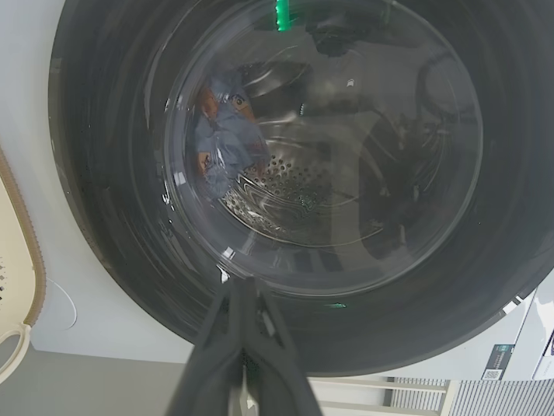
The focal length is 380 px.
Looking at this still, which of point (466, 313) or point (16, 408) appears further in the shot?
point (16, 408)

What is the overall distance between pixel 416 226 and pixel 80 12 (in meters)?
0.344

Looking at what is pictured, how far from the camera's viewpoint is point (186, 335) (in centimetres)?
40.6

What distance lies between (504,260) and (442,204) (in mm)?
70

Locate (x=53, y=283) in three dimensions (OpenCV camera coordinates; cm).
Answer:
(-28.3, 9.6, 46.0)

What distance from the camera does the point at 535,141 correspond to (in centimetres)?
29.5

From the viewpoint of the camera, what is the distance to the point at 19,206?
38.9cm

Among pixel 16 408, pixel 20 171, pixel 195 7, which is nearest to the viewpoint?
pixel 195 7

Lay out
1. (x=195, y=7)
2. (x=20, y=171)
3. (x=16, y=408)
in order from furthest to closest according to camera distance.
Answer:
(x=16, y=408) > (x=20, y=171) > (x=195, y=7)

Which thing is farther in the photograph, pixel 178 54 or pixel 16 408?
pixel 16 408

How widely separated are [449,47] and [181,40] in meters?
0.215

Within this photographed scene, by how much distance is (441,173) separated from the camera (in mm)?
349

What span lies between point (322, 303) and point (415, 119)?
202 millimetres

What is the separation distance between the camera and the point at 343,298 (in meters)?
0.396

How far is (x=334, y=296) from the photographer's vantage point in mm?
397

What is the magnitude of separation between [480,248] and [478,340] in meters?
0.151

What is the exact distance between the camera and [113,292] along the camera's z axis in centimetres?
45.8

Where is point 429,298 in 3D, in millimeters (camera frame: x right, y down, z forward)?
(147, 88, 374)

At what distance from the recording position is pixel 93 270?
17.47 inches

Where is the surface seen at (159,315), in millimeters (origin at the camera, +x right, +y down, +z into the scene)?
(-126, 116, 399)

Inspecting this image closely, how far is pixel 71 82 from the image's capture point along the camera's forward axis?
0.999ft

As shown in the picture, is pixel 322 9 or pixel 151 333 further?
pixel 151 333

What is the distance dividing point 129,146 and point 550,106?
0.334 m
